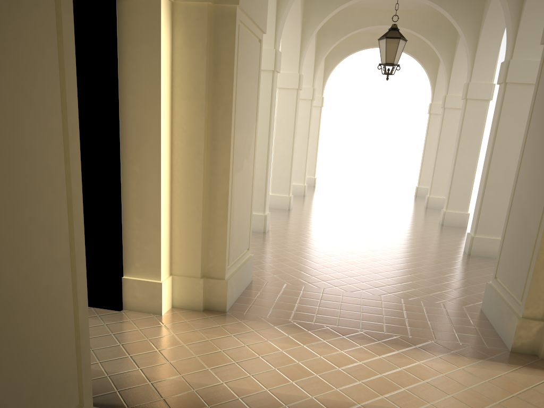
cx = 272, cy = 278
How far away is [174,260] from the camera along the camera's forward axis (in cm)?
597

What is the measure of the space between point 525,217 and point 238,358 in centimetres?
391

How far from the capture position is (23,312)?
230 cm

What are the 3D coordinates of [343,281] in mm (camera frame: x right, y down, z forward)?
(1194, 51, 7772)

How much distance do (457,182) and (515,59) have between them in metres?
4.72

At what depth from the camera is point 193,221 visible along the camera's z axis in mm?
5775

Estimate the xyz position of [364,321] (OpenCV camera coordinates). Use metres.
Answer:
(1.21, 0.57, 6.13)

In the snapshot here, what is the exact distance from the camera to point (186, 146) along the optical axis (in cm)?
553

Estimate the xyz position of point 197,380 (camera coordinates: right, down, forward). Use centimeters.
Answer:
(-70, 96, 440)

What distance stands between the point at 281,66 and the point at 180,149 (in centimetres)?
939

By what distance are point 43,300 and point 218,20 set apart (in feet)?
13.4

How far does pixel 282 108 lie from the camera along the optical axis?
45.7 feet

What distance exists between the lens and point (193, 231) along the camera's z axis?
581 cm

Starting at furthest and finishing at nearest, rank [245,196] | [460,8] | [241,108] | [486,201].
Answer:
[460,8], [486,201], [245,196], [241,108]

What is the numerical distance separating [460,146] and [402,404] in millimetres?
11116

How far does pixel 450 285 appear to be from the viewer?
7.97m

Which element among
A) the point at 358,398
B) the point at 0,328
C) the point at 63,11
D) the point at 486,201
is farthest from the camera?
the point at 486,201

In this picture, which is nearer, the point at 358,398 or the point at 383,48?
the point at 358,398

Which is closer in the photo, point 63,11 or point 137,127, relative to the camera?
point 63,11

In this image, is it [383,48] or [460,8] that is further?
[460,8]

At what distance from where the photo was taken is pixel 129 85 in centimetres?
515

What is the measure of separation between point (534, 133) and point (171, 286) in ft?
16.2

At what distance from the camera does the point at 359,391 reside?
4.40 meters
